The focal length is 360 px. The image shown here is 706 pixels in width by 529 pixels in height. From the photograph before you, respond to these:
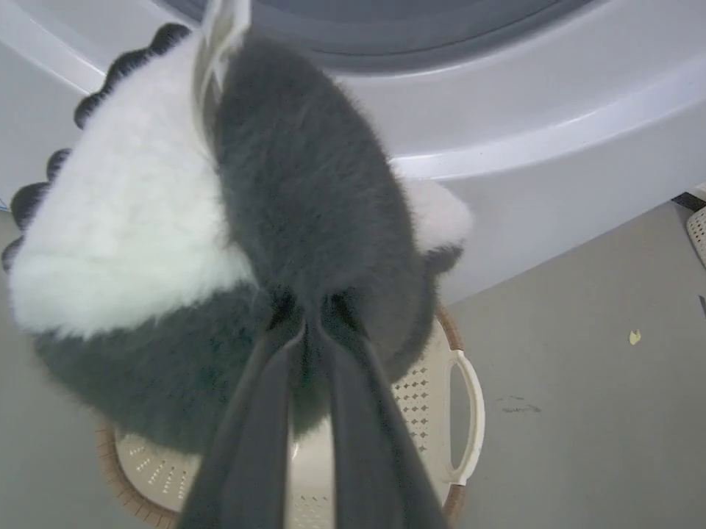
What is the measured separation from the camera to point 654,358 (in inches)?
29.22

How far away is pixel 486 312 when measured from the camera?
610 millimetres

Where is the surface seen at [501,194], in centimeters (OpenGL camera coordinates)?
(10.6, 5.1, -26.9)

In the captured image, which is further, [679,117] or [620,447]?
[620,447]

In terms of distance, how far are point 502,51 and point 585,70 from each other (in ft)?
0.155

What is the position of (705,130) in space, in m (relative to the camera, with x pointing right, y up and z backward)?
(0.197, 0.075, -0.208)

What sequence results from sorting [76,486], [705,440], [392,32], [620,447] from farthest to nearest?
[705,440] → [620,447] → [76,486] → [392,32]

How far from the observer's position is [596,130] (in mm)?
221

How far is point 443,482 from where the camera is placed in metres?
0.323

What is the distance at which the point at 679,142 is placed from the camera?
21.6 cm

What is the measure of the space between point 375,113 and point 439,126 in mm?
43

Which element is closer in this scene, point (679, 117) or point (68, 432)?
point (679, 117)

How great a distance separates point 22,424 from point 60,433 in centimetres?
3.6

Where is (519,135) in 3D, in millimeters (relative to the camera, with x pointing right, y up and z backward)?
(106, 83, -239)

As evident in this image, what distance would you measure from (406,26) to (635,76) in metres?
0.129

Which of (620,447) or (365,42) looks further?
(620,447)

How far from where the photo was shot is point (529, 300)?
0.662m

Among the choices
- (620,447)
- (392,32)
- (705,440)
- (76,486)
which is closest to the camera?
(392,32)

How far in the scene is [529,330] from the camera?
2.078 ft

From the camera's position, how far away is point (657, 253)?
2.943ft

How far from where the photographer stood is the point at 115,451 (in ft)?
0.741

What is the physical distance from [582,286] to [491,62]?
66.7cm

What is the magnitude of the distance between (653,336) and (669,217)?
426 mm
